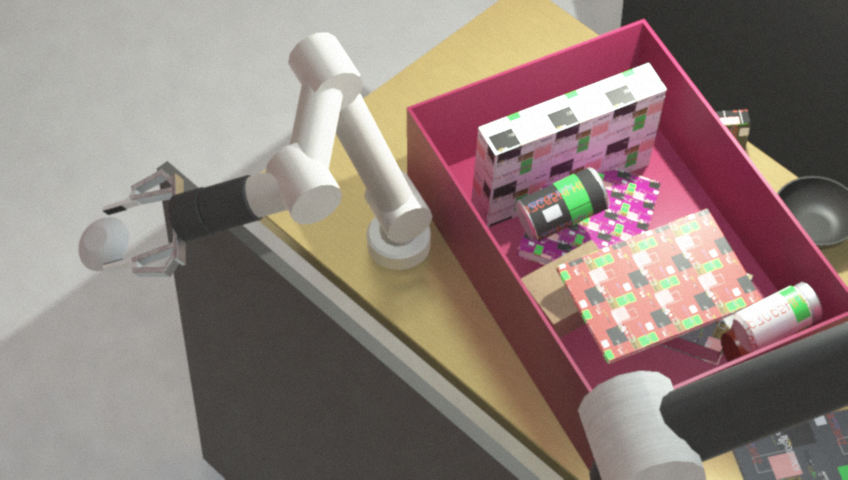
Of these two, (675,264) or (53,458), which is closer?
(675,264)

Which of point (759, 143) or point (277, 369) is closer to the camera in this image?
point (277, 369)

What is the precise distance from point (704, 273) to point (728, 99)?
33.74 inches

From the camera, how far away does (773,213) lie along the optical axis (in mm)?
3023

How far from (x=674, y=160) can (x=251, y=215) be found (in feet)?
2.652

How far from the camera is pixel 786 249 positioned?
3.026 m

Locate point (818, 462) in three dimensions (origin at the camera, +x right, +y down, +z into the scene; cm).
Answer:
(54.3, 30.6, 291.7)

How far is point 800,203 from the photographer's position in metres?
3.194

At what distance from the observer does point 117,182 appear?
406.1cm

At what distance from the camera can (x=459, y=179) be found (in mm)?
3233

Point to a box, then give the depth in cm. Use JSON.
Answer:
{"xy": [566, 140], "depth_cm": 307.3}

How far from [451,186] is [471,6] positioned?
1368 mm

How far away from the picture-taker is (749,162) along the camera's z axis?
3.036m

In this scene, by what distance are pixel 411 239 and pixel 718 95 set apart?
0.907 metres

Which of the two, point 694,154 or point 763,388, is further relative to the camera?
point 694,154

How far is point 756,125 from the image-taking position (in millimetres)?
3738

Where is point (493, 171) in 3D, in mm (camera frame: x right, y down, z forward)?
(100, -99, 3049)

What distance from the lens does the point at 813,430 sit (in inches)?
116.10
